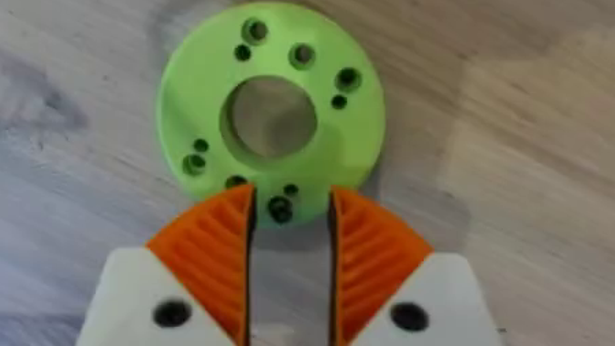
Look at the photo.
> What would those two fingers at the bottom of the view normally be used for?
They are normally used to grasp and hold objects.
> What is the distance between the camera and the lime-green disc located at column 271, row 114 (mm)?
201 mm
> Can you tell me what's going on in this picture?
A gripper with ridged orange fingers is positioned at the edge of a round green part with holes in it, which lies on a wood-grain surface.
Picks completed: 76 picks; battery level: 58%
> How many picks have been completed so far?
76 picks
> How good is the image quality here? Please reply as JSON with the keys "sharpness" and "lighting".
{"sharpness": "somewhat blurry", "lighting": "soft, with faint shadows"}
